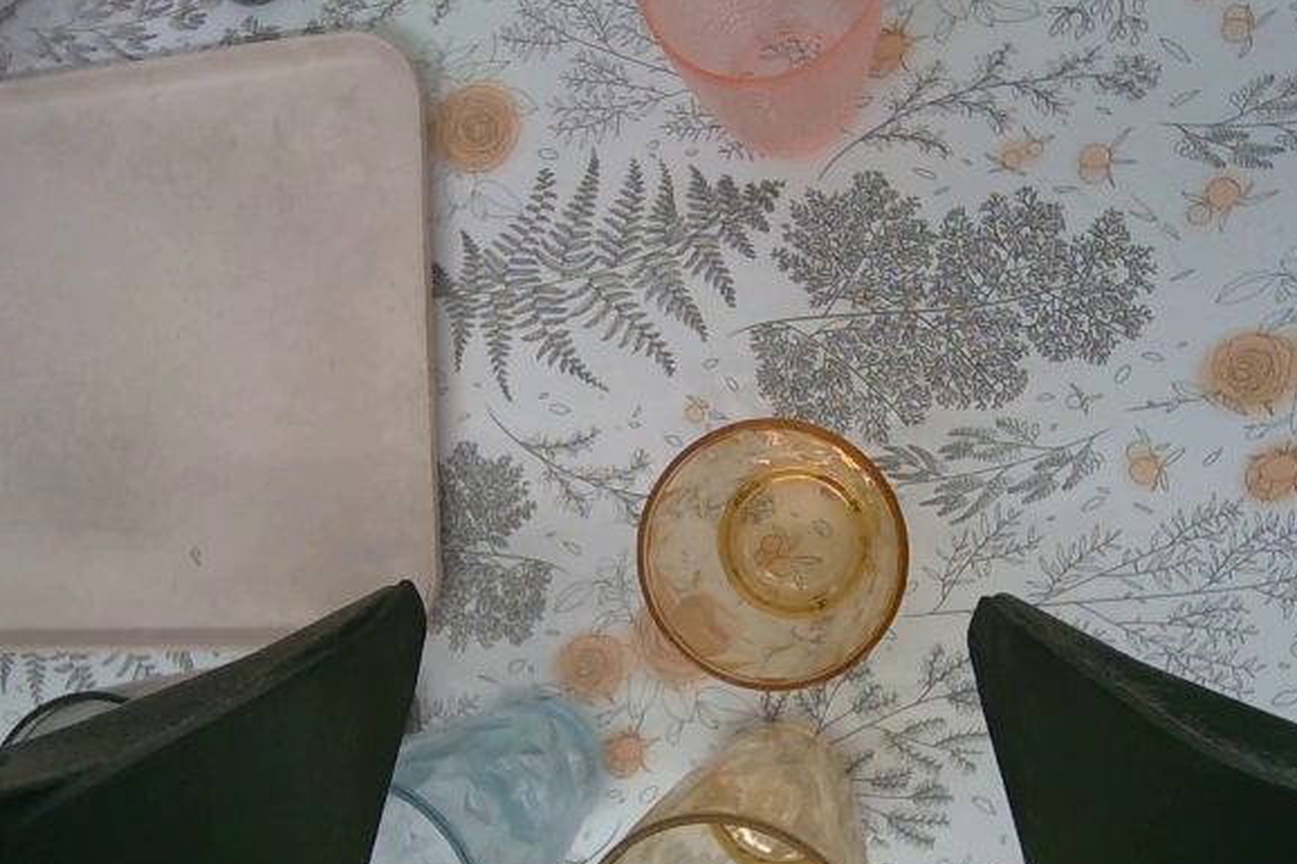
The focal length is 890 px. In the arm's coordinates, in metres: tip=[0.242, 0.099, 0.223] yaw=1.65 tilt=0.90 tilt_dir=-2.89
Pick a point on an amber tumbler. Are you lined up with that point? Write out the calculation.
Amber tumbler: at (773, 550)
Going straight down, the gripper lands at: (813, 553)
Gap right in the picture ~ -0.016 m
Gap up in the picture ~ 0.000 m
Picture right, in the arm's axes = (cos(yaw), sin(yaw)) = (cos(1.65), sin(1.65)) = (-0.079, 0.997)
Picture up, in the arm's axes = (-sin(yaw), cos(yaw)) = (-0.997, -0.079)
Move = gap right * picture right + gap up * picture up = -0.016 * (-0.079, 0.997) + 0.000 * (-0.997, -0.079) = (0.001, -0.016) m
Goal = tip + move = (0.242, 0.099) + (0.001, -0.016) = (0.243, 0.083) m
Length of the move = sqrt(0.001**2 + (-0.016)**2) = 0.016 m
Lined up (within 0.02 m)? 0.016 < 0.02, so yes
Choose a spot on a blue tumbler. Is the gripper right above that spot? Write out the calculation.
Blue tumbler: at (465, 862)
Going straight down, the gripper lands at: (813, 553)
Gap right in the picture ~ -0.080 m
Gap up in the picture ~ -0.079 m
Picture right, in the arm's axes = (cos(yaw), sin(yaw)) = (cos(1.65), sin(1.65)) = (-0.079, 0.997)
Picture up, in the arm's axes = (-sin(yaw), cos(yaw)) = (-0.997, -0.079)
Move = gap right * picture right + gap up * picture up = -0.080 * (-0.079, 0.997) + (-0.079) * (-0.997, -0.079) = (0.085, -0.074) m
Goal = tip + move = (0.242, 0.099) + (0.085, -0.074) = (0.327, 0.025) m
Length of the move = sqrt(0.085**2 + (-0.074)**2) = 0.113 m
Lined up (within 0.02 m)? 0.113 >= 0.02, so no
